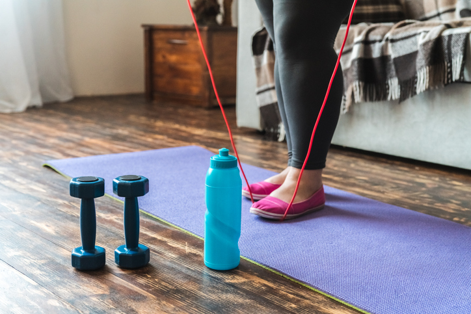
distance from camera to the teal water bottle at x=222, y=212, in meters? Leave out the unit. 1.65
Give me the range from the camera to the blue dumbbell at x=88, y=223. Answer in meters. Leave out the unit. 1.65
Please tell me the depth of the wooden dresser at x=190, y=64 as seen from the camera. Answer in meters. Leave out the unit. 4.55
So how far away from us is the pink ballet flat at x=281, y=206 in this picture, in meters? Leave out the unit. 1.96
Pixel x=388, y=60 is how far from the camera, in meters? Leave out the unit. 2.71
